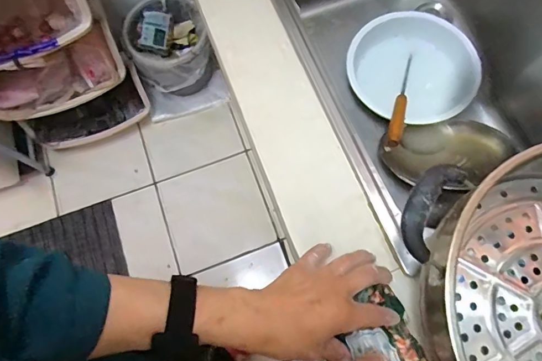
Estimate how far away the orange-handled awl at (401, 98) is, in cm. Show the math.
Edges: (412, 55), (387, 147)
Physical span ≈ 15.7 cm
Span in the image = √((412 − 387)² + (147 − 55)²) = 95 px
Focal length ≈ 410 px
Distance from the camera = focal length × physical span ÷ span in the image = 410 × 15.7 ÷ 95 = 67.8 cm
